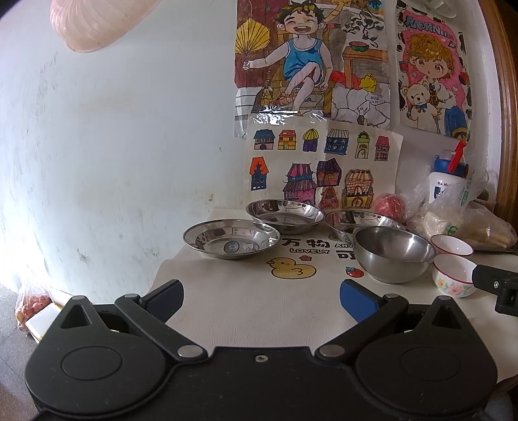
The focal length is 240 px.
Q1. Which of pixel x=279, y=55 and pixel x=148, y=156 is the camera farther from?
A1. pixel x=148, y=156

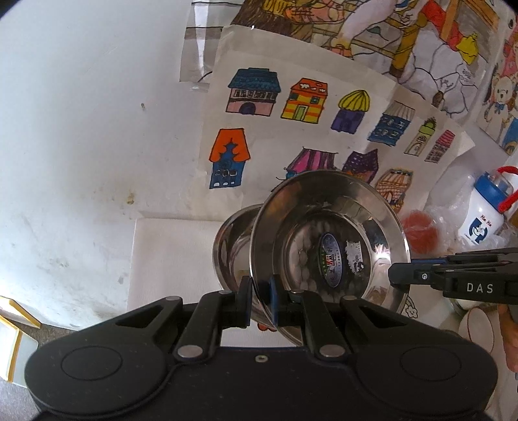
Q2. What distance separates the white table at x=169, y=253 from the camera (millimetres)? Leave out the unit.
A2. 268

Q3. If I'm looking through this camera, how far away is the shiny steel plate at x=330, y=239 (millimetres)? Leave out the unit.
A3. 213

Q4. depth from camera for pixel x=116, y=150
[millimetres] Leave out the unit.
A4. 220

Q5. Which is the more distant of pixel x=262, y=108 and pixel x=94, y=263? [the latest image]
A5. pixel x=94, y=263

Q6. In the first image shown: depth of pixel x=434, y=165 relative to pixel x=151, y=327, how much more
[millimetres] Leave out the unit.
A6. 410

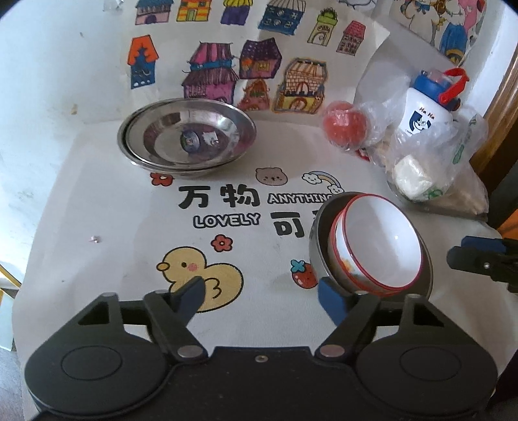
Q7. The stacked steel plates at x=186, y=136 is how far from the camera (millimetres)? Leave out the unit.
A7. 287

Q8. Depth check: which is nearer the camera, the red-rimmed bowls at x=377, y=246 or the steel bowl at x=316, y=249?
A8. steel bowl

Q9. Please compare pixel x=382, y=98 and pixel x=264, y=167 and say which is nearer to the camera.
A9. pixel x=264, y=167

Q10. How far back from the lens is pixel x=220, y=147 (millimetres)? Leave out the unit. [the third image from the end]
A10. 554

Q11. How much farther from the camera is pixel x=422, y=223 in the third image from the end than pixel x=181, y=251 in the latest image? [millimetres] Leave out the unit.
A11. 206

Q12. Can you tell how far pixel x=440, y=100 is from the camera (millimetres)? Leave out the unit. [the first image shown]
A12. 447

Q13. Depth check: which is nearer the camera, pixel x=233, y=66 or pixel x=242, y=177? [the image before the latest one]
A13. pixel x=233, y=66

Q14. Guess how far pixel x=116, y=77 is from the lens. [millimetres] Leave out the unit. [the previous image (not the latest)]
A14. 163

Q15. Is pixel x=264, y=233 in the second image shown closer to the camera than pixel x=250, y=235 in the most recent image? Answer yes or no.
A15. yes

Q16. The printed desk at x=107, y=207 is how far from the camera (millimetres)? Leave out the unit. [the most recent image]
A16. 210

